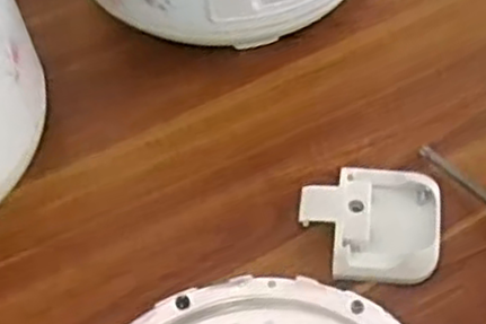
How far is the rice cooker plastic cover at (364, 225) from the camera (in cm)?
44.9
